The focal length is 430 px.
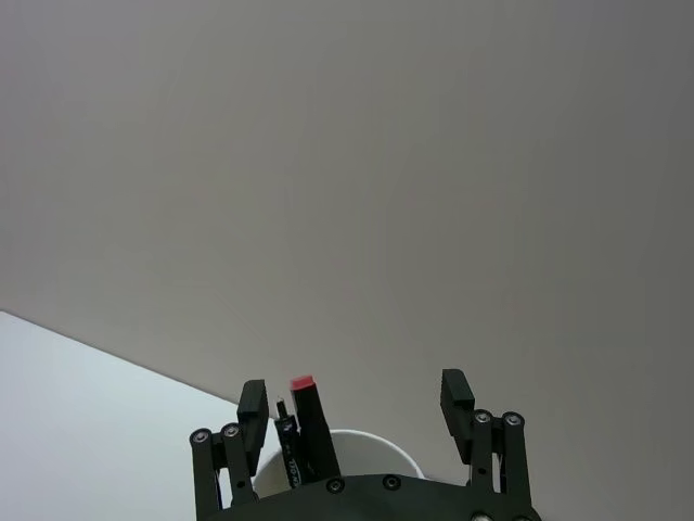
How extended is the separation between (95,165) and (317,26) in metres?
0.293

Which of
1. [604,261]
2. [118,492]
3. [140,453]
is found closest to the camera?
[604,261]

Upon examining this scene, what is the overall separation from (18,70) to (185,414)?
1.326 ft

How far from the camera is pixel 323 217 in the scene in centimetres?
32.9

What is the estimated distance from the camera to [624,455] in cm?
26.9

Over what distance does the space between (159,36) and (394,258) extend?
0.265 meters

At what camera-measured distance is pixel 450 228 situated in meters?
0.281

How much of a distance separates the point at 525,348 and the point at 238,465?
20.7 centimetres

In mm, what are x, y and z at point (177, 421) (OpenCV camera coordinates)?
(-166, 160, 423)

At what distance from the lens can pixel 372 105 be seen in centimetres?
28.1

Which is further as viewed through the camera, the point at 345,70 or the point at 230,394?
the point at 230,394

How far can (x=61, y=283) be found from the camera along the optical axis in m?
0.559

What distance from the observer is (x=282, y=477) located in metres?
0.226

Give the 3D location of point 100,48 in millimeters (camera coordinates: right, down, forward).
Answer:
(-220, -192, 382)

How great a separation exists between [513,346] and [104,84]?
1.374ft

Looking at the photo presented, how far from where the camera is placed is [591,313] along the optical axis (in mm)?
252

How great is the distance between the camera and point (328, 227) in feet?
1.080

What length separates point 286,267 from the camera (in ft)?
1.192

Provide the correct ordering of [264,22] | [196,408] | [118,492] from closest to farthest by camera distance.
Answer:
[264,22] → [118,492] → [196,408]

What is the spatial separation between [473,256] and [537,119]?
0.295 ft

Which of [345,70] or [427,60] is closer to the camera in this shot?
[427,60]

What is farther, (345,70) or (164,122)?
(164,122)

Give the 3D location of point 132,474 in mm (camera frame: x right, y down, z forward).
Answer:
(-184, 186, 369)
